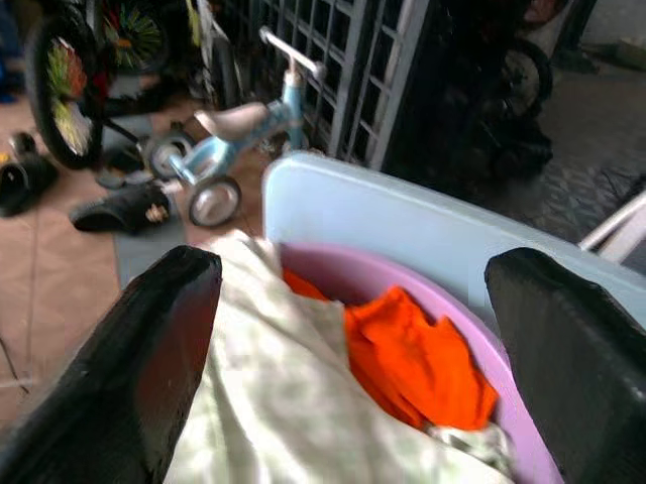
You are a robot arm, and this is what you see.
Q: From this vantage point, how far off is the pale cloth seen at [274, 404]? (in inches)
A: 10.5 inches
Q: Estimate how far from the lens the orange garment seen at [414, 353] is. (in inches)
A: 13.1 inches
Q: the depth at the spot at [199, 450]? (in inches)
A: 9.8 inches
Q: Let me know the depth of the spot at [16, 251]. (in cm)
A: 106.7 centimeters
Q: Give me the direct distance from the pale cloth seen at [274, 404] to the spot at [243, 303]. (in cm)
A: 7.8 centimeters
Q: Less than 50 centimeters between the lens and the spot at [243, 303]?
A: Yes
